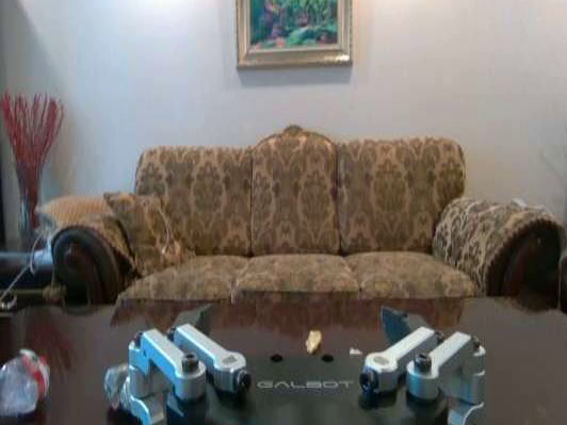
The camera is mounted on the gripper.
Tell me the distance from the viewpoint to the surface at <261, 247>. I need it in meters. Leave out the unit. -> 2.04
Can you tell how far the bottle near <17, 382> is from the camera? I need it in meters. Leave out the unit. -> 0.58
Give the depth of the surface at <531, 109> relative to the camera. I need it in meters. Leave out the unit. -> 2.28
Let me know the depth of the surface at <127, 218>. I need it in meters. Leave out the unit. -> 1.70
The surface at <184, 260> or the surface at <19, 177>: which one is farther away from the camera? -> surface at <19, 177>
